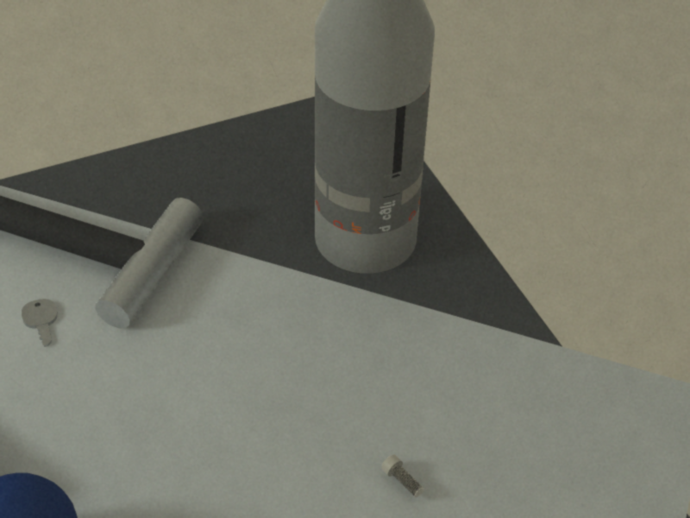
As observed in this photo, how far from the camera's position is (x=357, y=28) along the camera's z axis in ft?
2.282

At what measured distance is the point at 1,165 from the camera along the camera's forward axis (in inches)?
89.32

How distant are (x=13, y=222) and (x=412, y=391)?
12.46 inches

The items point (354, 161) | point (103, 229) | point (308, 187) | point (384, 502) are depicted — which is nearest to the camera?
point (384, 502)

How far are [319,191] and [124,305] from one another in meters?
0.156

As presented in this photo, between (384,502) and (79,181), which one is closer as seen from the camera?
(384,502)

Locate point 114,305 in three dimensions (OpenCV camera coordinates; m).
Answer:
(-0.156, 0.031, 0.777)

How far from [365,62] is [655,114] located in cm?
183.9

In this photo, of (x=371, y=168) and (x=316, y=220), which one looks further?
(x=316, y=220)

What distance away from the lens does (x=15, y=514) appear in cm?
61.7

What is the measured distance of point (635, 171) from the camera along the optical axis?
90.19 inches

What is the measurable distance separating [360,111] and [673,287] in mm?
1471

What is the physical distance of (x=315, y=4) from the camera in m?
2.676

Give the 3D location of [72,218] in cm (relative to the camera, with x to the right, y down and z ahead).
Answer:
(-19.7, -2.9, 83.5)

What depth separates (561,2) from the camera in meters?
2.702

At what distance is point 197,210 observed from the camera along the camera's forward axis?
2.779ft

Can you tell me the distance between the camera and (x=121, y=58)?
251.9cm

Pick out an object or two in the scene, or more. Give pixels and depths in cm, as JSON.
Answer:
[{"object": "bolt", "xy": [401, 475], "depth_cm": 70.6}]
